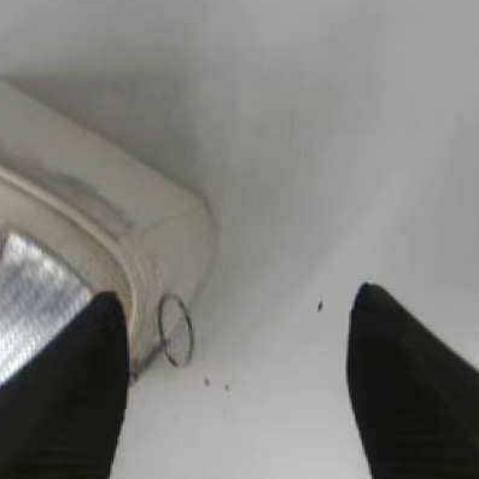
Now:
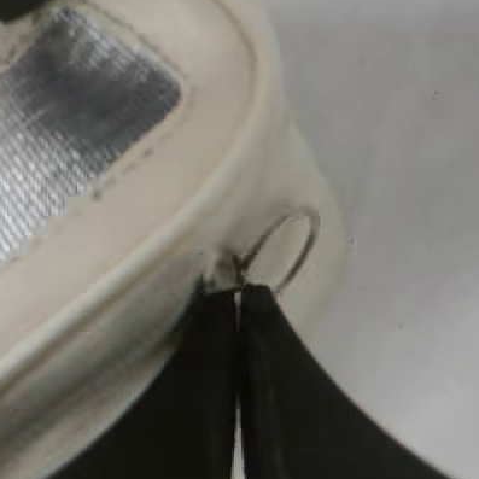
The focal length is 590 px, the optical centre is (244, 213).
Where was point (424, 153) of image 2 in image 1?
[285, 198]
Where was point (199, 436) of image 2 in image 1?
on the gripper
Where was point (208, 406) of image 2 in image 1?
on the gripper
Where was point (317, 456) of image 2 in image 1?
on the gripper
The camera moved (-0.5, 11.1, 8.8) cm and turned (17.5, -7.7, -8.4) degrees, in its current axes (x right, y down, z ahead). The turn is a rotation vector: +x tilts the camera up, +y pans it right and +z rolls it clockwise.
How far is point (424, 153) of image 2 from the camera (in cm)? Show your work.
Same point in image 1: (285, 198)
Lens distortion: small
With the camera's turn undone = (285, 198) rotated by (-17.5, 7.7, 8.4) degrees = (358, 397)
Shift in y = 397 - 153 = 244 px
Pixels from centre = 397 - 213 = 184 px
Depth = (focal length × move down - pixels from centre × move ahead) / shift = (590 × 11.1 - 184 × 8.8) / 244 = (6549 - 1619.2) / 244 = 4929.8 / 244 = 20.2 cm
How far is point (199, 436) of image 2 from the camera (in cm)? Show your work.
Same point in image 1: it moves with the camera, so can't triangulate
Estimated depth ≈ 7.1 cm
